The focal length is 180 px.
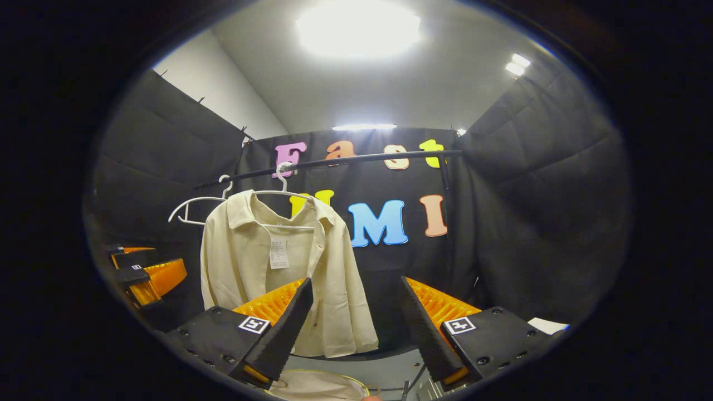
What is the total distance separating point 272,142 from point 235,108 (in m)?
1.327

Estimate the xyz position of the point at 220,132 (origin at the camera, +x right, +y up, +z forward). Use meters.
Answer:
(-1.123, 0.667, 1.020)

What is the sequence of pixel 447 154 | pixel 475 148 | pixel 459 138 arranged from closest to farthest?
pixel 447 154 < pixel 475 148 < pixel 459 138

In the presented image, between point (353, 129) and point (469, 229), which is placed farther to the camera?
point (353, 129)

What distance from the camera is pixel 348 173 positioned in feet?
3.940

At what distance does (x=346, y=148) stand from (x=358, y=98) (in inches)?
65.00

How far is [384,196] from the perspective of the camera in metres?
1.126

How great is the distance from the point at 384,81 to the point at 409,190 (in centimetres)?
197.3

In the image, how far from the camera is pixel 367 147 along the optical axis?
4.197ft

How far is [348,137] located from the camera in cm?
131.9

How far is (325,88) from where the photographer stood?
79.68 inches

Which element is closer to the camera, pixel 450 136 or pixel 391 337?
pixel 391 337

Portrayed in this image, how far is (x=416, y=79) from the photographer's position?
70.35 inches

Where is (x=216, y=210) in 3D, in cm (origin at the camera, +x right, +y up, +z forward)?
(-34.2, -1.7, 33.3)

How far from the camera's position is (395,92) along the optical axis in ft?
6.845

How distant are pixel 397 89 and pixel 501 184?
7.187 ft

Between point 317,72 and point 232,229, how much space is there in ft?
8.073

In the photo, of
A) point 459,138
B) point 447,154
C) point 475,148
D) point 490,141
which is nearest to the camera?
point 447,154

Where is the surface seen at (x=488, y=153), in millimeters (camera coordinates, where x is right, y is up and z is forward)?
(766, 338, 803)

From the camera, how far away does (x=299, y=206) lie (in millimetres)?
1101

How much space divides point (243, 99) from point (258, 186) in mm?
1907

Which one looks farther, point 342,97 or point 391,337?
point 342,97

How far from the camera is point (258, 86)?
1.761 metres
